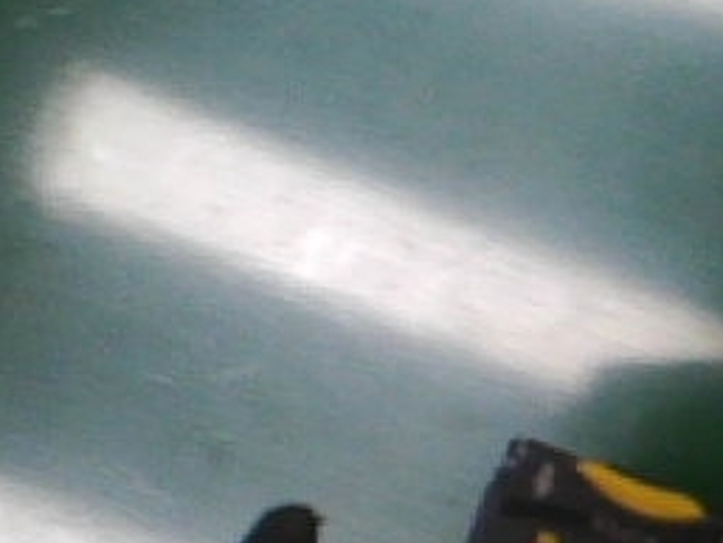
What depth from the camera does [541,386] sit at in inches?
9.40

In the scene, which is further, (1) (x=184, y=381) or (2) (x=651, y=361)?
(1) (x=184, y=381)

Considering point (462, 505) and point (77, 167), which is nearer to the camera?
point (462, 505)

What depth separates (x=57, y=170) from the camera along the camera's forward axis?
265 millimetres

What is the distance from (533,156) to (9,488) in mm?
112

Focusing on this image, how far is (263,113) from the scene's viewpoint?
25.6 cm

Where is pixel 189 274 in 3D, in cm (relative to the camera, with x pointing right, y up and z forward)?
(-3.1, 0.0, 25.7)

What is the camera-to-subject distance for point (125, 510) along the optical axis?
25.5 centimetres

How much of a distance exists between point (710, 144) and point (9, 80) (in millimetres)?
131

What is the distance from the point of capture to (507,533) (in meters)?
0.108

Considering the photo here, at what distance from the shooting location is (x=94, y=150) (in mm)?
264

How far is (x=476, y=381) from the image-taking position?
0.242 metres

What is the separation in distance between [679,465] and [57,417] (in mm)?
112

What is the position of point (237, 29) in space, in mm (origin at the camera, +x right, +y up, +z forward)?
(-23, 45, 259)

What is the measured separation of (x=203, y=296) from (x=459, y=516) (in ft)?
0.200

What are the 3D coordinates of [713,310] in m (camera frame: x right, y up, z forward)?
(0.060, -0.007, 0.232)

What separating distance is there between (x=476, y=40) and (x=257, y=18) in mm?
41

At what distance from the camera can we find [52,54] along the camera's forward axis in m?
0.267

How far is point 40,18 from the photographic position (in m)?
0.269
